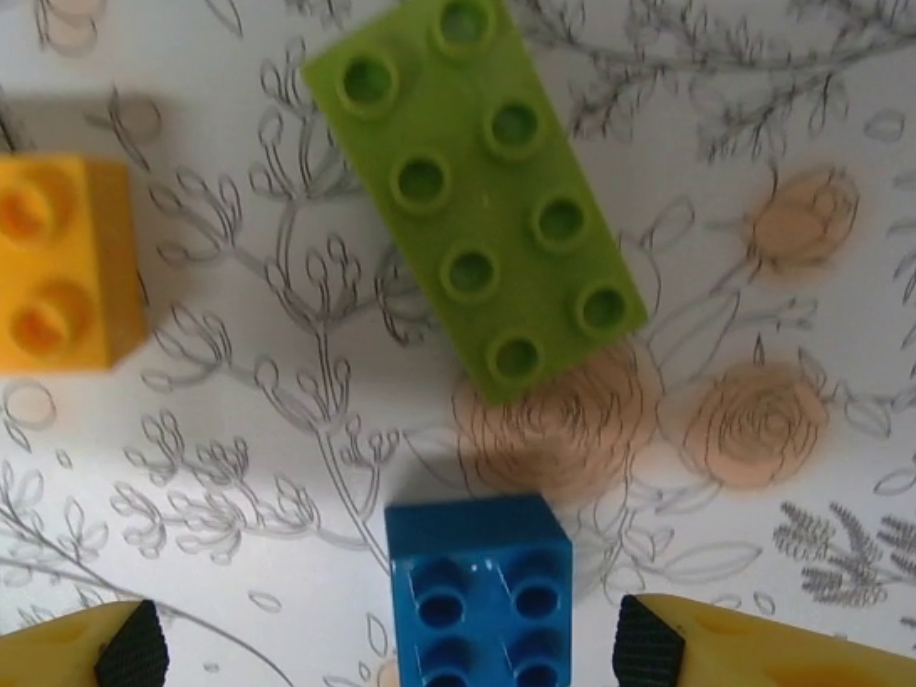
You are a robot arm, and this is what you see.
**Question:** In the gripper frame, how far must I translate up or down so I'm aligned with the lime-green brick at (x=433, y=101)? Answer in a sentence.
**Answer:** Offset is 6.8 cm up.

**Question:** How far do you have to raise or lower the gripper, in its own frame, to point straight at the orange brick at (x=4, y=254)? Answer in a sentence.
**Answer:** Move 4.8 cm up.

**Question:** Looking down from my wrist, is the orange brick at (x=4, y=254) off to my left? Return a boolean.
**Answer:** true

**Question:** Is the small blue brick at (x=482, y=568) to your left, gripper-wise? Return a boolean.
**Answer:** false

